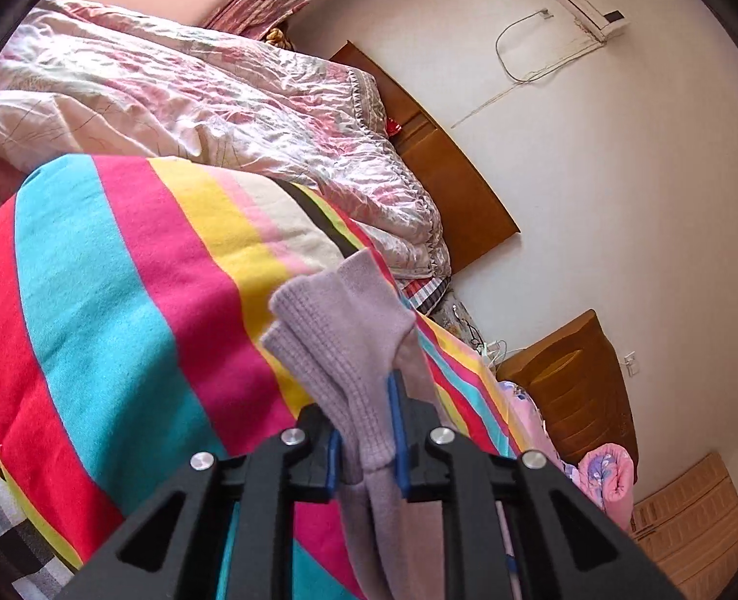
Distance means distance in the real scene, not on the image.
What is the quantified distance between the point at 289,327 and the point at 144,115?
1.352ft

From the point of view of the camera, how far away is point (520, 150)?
4.321 ft

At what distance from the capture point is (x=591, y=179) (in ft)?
3.995

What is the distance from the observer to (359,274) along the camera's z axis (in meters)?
0.131

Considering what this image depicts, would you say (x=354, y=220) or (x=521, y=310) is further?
(x=521, y=310)

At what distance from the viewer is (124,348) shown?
0.304ft

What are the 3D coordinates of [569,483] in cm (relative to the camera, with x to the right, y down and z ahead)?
(5.0, 4.6, 5.2)

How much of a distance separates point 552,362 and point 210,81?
1.967 metres

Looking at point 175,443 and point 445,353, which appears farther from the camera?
point 445,353

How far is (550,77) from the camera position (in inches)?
43.71

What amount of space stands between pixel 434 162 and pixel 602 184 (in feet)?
3.209

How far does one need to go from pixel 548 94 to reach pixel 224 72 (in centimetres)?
159.2

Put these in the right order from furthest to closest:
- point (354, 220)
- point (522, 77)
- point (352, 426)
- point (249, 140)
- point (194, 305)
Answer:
1. point (522, 77)
2. point (354, 220)
3. point (249, 140)
4. point (194, 305)
5. point (352, 426)

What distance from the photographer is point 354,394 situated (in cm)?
9.2

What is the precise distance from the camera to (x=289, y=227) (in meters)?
0.229

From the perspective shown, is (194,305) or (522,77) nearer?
(194,305)

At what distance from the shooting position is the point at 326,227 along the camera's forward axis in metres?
0.291

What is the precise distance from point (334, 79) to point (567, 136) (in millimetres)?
1260

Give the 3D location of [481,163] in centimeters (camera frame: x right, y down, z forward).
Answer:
(60.2, -73.2, 141.4)

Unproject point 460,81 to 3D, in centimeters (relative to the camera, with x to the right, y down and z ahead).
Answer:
(50.8, -122.7, 129.7)

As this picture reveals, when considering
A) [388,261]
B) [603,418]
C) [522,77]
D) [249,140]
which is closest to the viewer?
[249,140]

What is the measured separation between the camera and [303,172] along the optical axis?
0.510 metres

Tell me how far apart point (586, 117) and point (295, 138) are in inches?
61.54
